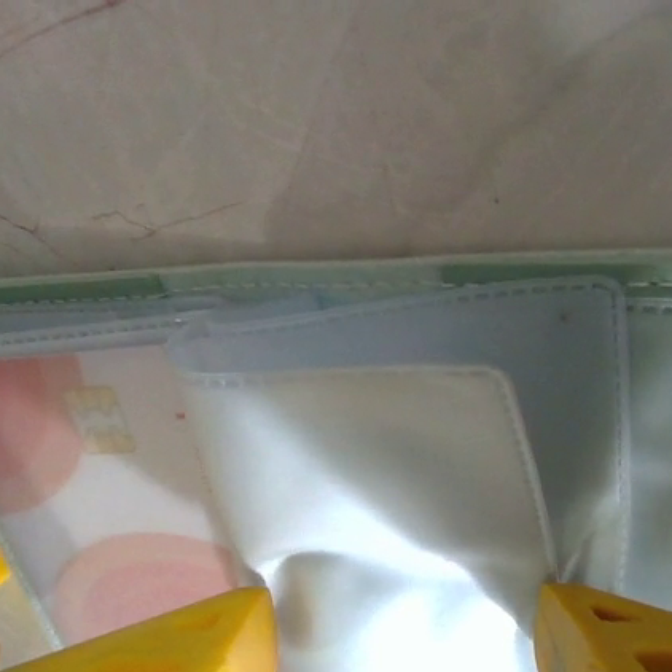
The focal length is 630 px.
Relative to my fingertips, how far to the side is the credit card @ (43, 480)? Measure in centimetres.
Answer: left 6.4 centimetres
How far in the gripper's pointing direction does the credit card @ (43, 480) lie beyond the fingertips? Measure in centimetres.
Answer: 2.4 centimetres
